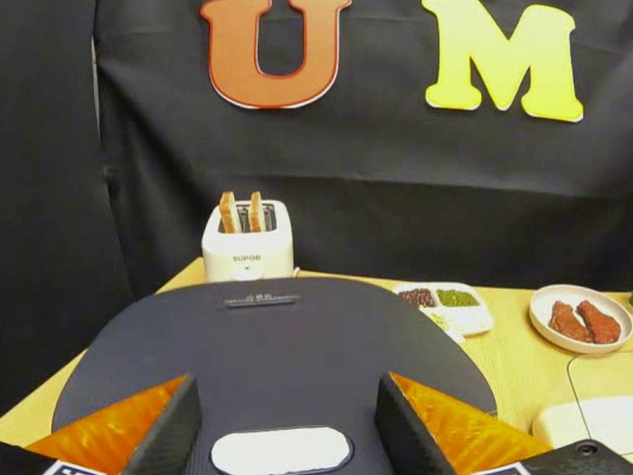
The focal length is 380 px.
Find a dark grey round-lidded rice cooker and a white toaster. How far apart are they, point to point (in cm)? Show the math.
Dark grey round-lidded rice cooker: pixel (271, 368), depth ≈ 17.8 cm
White toaster: pixel (247, 244), depth ≈ 47.0 cm
Gap in the image plane ≈ 8.0 cm
Depth gap = 47.0 - 17.8 = 29.2 cm
Straight-line distance = √(gap in the image plane² + depth gap²) = √(8.0² + 29.2²) = 30.3 cm
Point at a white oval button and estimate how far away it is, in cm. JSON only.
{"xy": [280, 453], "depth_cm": 12.0}
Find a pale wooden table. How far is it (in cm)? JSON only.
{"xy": [532, 380], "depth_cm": 38.3}
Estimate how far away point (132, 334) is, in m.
0.214
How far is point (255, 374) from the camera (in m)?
0.172
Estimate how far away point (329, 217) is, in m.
0.785
